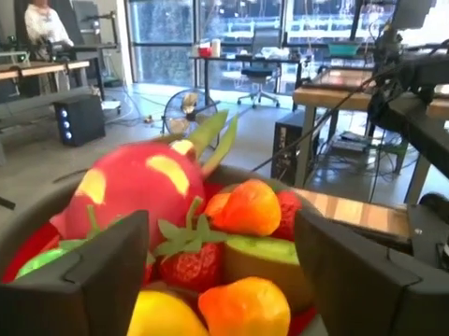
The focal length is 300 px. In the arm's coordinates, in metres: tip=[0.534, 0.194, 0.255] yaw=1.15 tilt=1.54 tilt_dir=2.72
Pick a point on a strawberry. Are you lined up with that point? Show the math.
Strawberry: at (186, 261)
Where the gripper would land if it went straight down: (227, 279)
Gap right in the image ≈ -0.016 m
Gap up in the image ≈ 0.017 m
Image right, in the arm's axes = (cos(yaw), sin(yaw)) = (cos(1.15), sin(1.15)) = (0.408, 0.913)
Image up, in the arm's axes = (-sin(yaw), cos(yaw)) = (-0.913, 0.408)
Move = gap right × image right + gap up × image up = -0.016 × (0.408, 0.913) + 0.017 × (-0.913, 0.408) = (-0.022, -0.008) m
New position = tip + move = (0.534, 0.194) + (-0.022, -0.008) = (0.512, 0.186) m
Length of the move = √((-0.022)² + (-0.008)²) = 0.023 m
Lined up (within 0.02 m)? 0.023 ≥ 0.02, so no
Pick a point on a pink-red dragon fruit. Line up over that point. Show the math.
Pink-red dragon fruit: at (137, 188)
Where the gripper would land if it went straight down: (227, 279)
Gap right in the image ≈ -0.043 m
Gap up in the image ≈ 0.051 m
Image right, in the arm's axes = (cos(yaw), sin(yaw)) = (cos(1.15), sin(1.15)) = (0.408, 0.913)
Image up, in the arm's axes = (-sin(yaw), cos(yaw)) = (-0.913, 0.408)
Move = gap right × image right + gap up × image up = -0.043 × (0.408, 0.913) + 0.051 × (-0.913, 0.408) = (-0.064, -0.018) m
New position = tip + move = (0.534, 0.194) + (-0.064, -0.018) = (0.470, 0.176) m
Length of the move = √((-0.064)² + (-0.018)²) = 0.066 m
Lined up already (within 0.02 m)? 0.066 ≥ 0.02, so no
